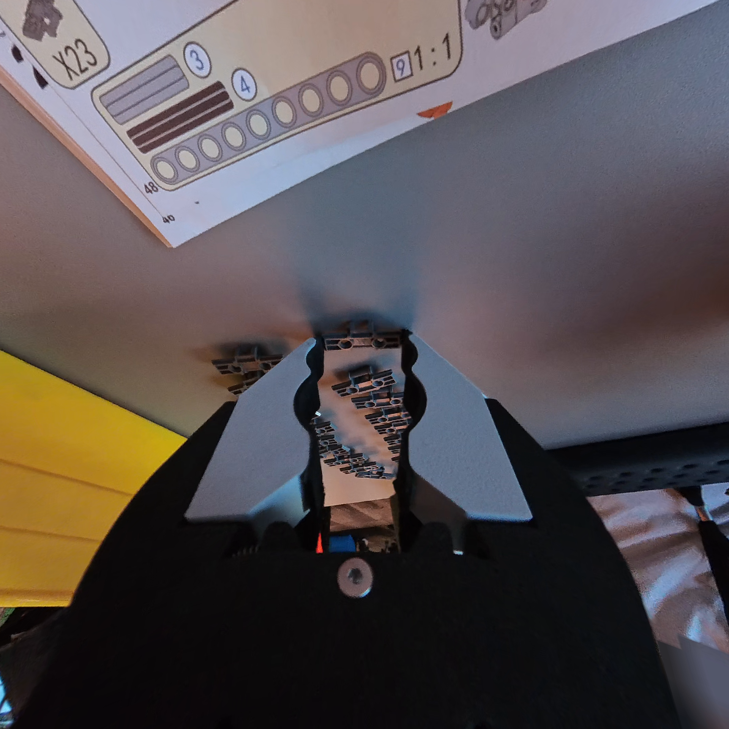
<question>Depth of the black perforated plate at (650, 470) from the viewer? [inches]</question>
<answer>9.9 in.</answer>
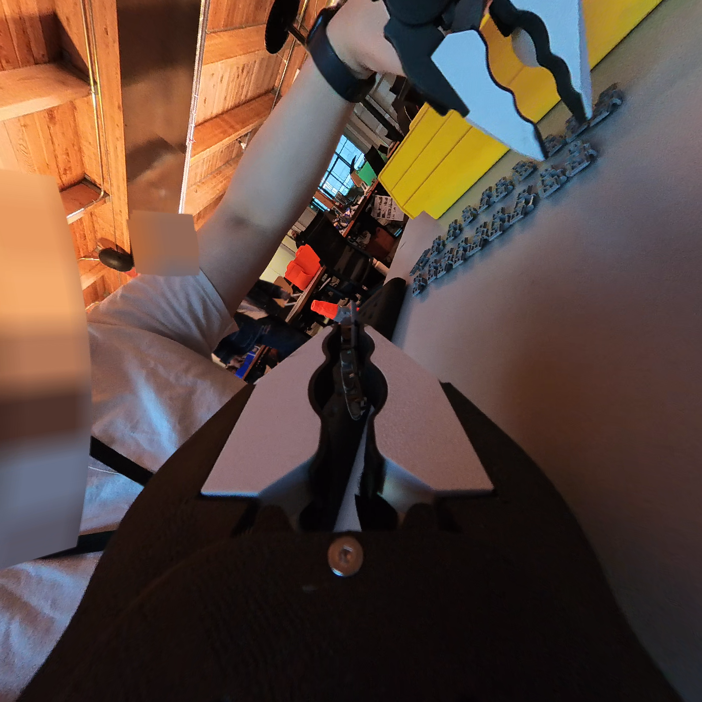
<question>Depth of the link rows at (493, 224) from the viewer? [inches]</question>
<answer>9.8 in.</answer>
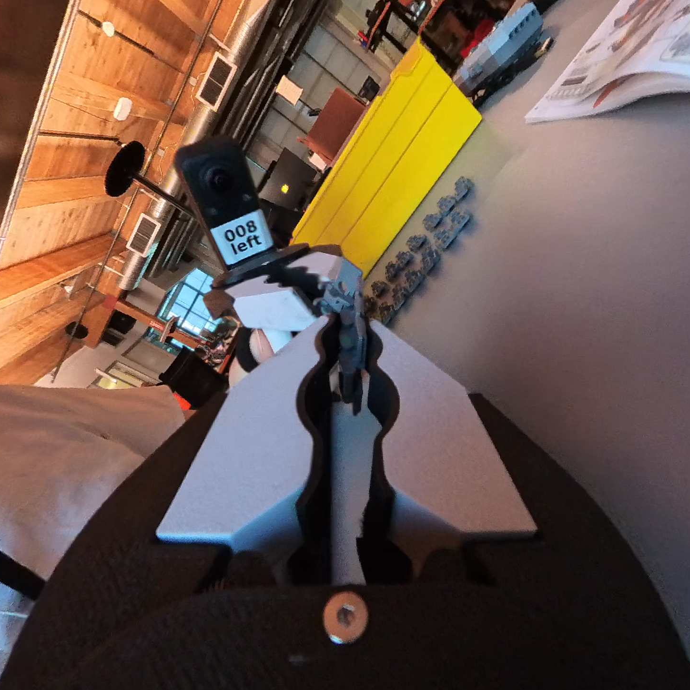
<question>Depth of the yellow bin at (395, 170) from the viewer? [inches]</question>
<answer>16.9 in.</answer>
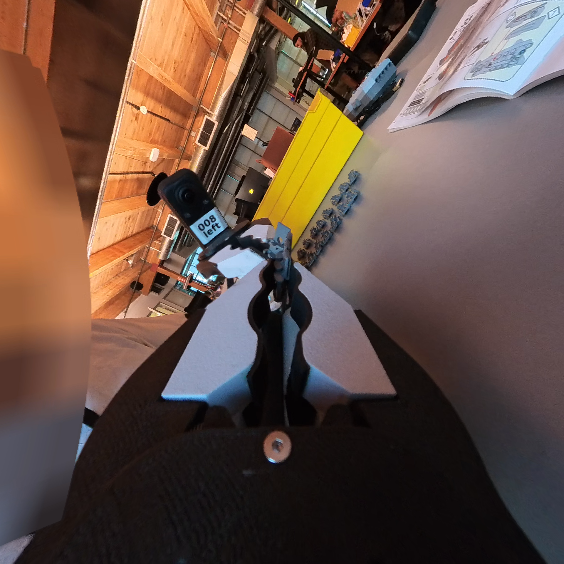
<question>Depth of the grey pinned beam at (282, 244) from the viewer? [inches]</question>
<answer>5.5 in.</answer>
